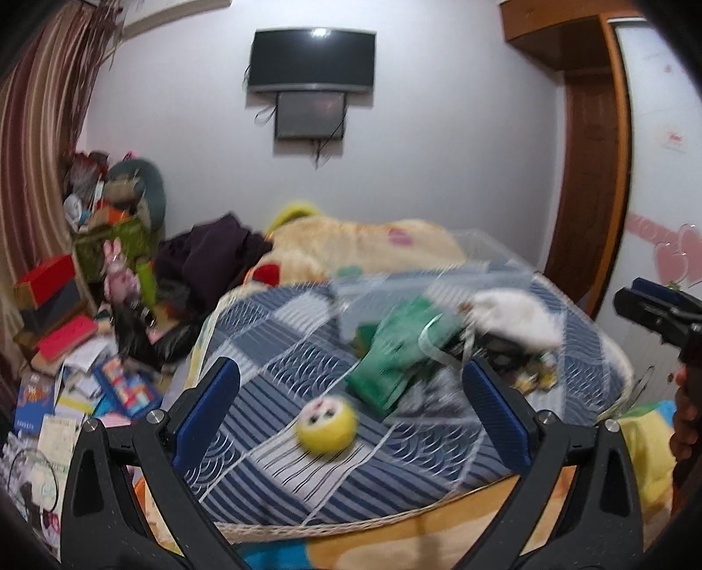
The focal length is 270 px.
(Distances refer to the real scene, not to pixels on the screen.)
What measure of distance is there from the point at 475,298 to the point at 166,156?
72.19 inches

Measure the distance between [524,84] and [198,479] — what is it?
261.1 centimetres

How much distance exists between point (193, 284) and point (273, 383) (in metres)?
0.539

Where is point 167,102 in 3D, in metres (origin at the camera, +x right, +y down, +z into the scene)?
(-1.157, -1.137, 1.106)

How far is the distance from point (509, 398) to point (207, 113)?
1812 millimetres

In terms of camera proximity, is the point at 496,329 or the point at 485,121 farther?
the point at 485,121

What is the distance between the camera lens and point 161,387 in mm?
477

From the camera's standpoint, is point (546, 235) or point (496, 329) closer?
point (496, 329)

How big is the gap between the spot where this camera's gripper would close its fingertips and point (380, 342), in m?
0.119

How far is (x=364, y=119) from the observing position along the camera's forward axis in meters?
1.411

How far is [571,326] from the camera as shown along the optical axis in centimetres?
28.9

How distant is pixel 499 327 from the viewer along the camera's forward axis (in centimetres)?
22.0

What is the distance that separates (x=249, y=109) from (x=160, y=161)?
0.662m

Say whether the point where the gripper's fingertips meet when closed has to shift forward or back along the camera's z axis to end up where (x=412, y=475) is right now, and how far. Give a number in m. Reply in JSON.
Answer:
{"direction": "forward", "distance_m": 0.028}

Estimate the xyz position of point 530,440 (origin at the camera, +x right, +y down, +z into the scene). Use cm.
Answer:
(5.3, 4.7, 5.7)

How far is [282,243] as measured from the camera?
2.772ft

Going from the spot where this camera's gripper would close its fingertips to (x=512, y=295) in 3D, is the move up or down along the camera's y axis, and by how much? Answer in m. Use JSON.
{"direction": "up", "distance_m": 0.022}

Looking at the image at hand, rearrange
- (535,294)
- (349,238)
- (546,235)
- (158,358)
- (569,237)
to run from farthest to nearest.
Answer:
1. (546,235)
2. (569,237)
3. (349,238)
4. (158,358)
5. (535,294)

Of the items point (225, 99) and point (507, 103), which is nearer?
point (225, 99)

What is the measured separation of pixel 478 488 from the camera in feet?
0.469

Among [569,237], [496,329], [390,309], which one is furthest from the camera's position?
[569,237]

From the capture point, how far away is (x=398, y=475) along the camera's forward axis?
0.160 metres

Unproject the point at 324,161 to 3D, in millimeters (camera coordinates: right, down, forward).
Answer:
(-160, -728, 1493)

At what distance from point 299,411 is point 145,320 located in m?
0.753

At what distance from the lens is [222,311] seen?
1.271 feet

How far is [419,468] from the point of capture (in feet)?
0.537

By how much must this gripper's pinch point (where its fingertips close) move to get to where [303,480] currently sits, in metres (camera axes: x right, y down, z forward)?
(-0.035, 0.109, 0.026)
